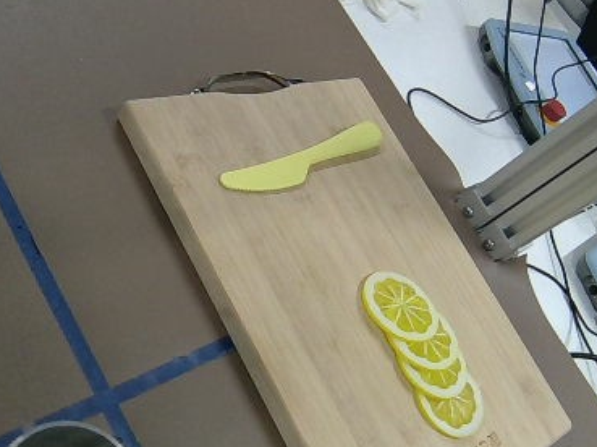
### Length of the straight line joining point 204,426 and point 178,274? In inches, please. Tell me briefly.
A string stretched from point 204,426 to point 178,274 would measure 3.8 inches.

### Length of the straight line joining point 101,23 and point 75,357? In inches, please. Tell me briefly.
A string stretched from point 101,23 to point 75,357 would measure 10.1 inches.

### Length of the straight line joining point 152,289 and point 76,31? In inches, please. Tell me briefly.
A string stretched from point 152,289 to point 76,31 would measure 7.8 inches.

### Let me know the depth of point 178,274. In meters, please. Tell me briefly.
Point 178,274 sits 0.459 meters from the camera.

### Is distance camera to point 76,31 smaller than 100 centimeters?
yep

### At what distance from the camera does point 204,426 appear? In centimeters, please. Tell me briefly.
From the lens, point 204,426 is about 41.4 centimeters away.

